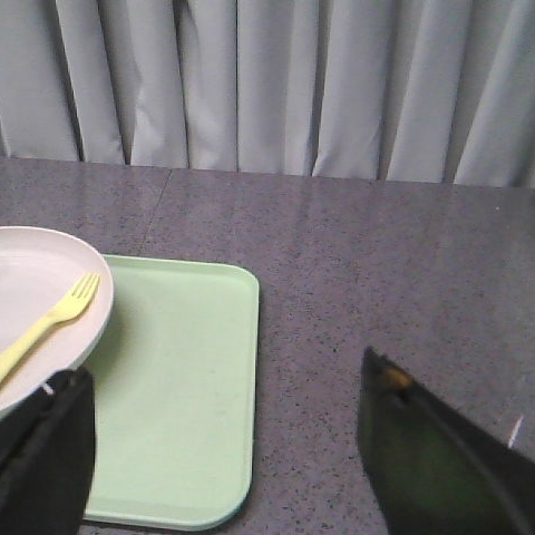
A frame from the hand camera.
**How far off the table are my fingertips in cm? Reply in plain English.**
I'd estimate 20.6 centimeters.

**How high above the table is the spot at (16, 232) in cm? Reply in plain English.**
Its height is 3.0 centimeters.

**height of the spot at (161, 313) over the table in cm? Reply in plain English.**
Its height is 0.0 centimeters.

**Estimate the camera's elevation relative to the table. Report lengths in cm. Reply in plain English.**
The camera is at 29.4 centimeters.

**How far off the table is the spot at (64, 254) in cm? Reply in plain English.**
It's 1.7 centimeters up.

